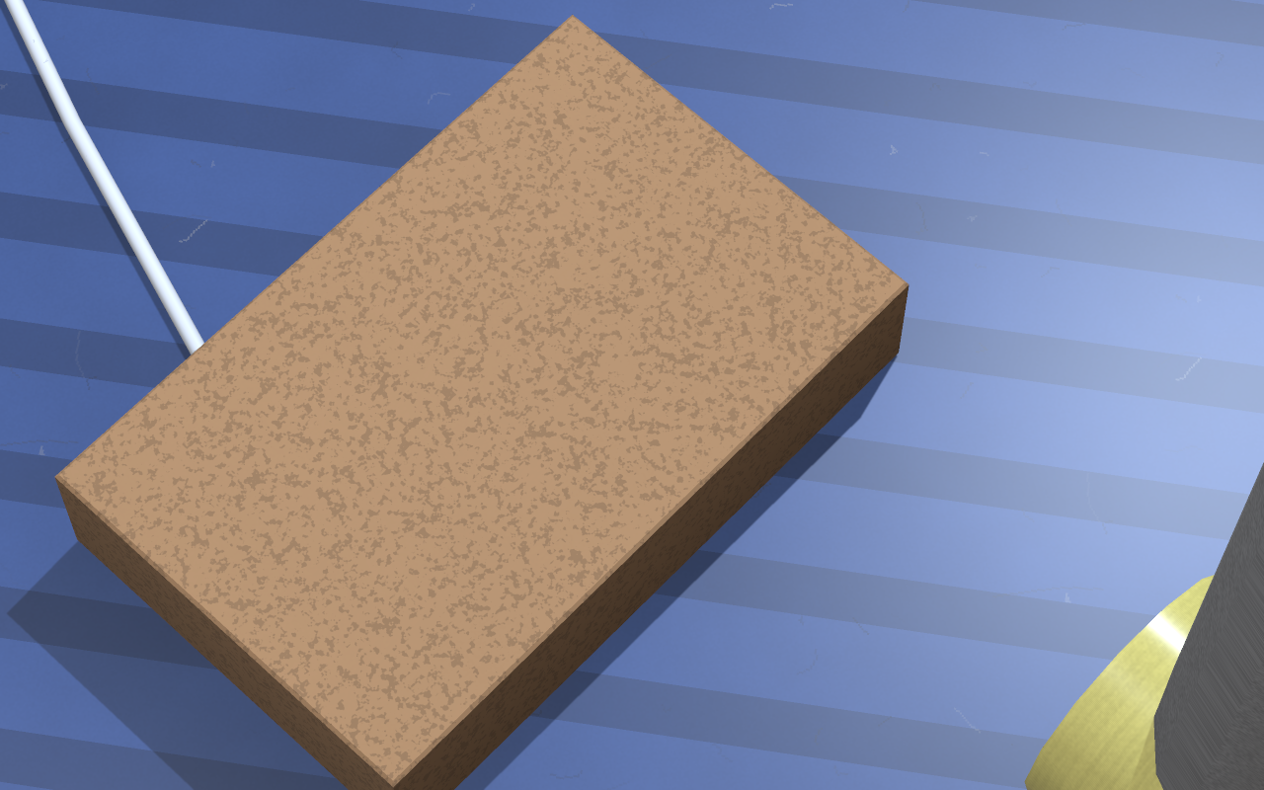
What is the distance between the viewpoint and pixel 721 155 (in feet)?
2.515

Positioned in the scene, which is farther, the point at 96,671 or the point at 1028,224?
the point at 1028,224

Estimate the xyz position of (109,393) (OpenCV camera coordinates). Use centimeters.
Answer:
(-11.9, 0.0, 77.9)

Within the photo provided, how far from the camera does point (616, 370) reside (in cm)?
74.2

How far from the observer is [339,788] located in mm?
736

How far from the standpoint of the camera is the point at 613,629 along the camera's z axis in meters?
0.750

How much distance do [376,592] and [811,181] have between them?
0.516 feet

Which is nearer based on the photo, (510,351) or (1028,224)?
(510,351)

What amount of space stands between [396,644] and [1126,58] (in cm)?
23.8

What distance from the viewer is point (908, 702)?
0.745 metres

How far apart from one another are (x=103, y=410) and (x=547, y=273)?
0.109 metres

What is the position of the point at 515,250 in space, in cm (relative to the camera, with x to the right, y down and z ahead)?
(-2.6, -3.2, 75.6)

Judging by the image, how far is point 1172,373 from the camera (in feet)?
2.562

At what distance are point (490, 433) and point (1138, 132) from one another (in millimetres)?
182

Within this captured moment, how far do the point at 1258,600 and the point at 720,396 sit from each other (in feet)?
0.780

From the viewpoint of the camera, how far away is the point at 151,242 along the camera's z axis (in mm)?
796

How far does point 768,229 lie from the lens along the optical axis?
2.487ft

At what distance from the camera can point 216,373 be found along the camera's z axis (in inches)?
29.21

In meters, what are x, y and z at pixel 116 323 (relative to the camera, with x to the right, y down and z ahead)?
(-0.119, -0.016, 0.787)

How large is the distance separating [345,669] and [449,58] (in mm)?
175
